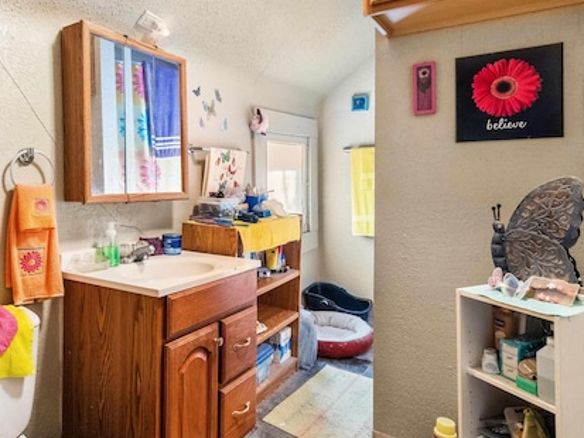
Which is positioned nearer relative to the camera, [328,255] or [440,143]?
[440,143]

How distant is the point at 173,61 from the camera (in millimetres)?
1916

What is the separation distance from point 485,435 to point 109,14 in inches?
82.7

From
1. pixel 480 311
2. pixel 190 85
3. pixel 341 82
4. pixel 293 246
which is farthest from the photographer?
pixel 341 82

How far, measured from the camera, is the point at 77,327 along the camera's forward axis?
62.4 inches

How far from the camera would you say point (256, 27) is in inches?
88.1

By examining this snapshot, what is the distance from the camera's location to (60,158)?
159cm

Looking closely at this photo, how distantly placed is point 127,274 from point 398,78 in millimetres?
1409

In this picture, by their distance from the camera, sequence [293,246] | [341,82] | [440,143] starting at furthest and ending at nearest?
[341,82], [293,246], [440,143]

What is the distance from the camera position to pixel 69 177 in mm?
1584

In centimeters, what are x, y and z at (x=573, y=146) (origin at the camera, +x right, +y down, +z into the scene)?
(99, -26, 156)

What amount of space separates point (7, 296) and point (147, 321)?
21.8 inches

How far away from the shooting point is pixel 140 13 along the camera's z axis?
172 cm

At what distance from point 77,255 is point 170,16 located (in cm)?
114

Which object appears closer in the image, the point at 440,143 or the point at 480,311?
the point at 480,311

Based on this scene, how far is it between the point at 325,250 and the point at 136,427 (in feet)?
8.46

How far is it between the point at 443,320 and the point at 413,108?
2.93ft

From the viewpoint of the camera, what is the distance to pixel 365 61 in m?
3.40

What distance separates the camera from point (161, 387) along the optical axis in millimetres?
1445

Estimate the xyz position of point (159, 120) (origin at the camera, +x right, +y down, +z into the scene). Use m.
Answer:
(-0.63, -0.47, 1.89)

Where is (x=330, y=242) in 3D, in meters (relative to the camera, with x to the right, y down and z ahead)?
(0.33, 0.20, 3.84)

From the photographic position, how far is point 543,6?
5.06ft

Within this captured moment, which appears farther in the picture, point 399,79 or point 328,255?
point 328,255
